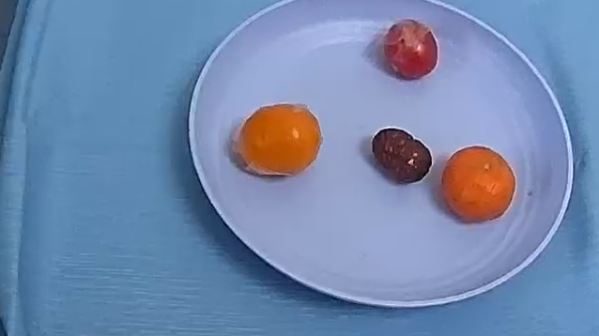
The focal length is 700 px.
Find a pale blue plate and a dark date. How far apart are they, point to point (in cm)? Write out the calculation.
Pale blue plate: at (309, 256), depth ≈ 31.9 cm
Dark date: at (400, 156), depth ≈ 33.0 cm
Difference in the image plane ≈ 6.7 cm
Depth difference = 33.0 - 31.9 = 1.1 cm
Distance = √(difference in the image plane² + depth difference²) = √(6.7² + 1.1²) = 6.8 cm
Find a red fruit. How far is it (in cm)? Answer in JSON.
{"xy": [409, 46], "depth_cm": 36.1}
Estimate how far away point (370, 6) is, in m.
0.38
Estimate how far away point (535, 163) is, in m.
0.33
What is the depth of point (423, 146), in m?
0.33
